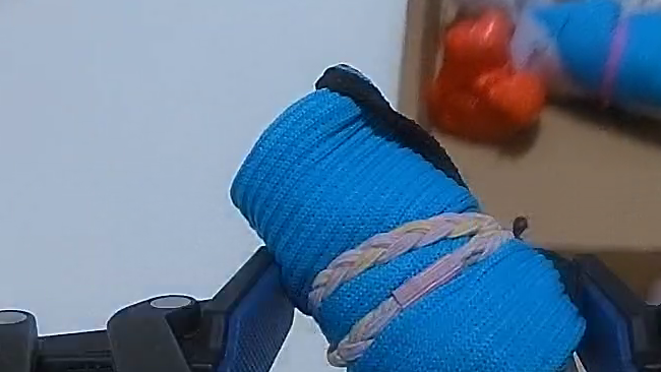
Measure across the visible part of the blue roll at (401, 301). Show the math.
True size ≈ 4.1 cm
Endpoints: (328, 345), (522, 230)
Size in the image = √((522 − 328)² + (345 − 230)²) = 226 px
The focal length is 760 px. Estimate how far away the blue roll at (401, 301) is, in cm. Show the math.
Depth = focal length × true size / size in the image = 760 × 4.1 / 226 = 13.8 cm
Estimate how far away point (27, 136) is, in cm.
35.2
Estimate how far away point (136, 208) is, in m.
0.324
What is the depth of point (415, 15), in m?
0.333
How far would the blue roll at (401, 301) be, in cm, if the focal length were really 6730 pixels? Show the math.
Depth = focal length × true size / size in the image = 6730 × 4.1 / 226 = 122.1 cm
